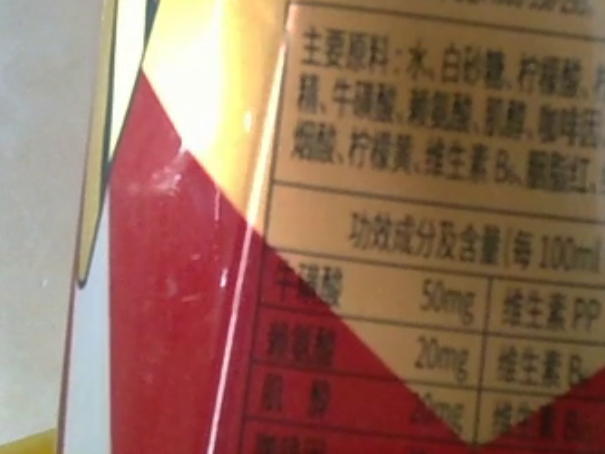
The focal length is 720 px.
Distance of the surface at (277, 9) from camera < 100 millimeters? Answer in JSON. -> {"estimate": true}
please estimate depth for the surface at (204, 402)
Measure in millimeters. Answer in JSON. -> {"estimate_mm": 57}
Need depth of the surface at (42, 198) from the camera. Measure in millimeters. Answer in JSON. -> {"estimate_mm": 110}
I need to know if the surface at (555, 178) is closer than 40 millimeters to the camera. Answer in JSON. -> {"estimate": false}
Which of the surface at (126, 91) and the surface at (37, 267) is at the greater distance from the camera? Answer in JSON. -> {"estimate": "surface at (37, 267)"}
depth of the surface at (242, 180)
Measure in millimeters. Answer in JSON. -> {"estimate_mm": 56}
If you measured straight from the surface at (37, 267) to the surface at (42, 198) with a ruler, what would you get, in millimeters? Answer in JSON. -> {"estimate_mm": 10}
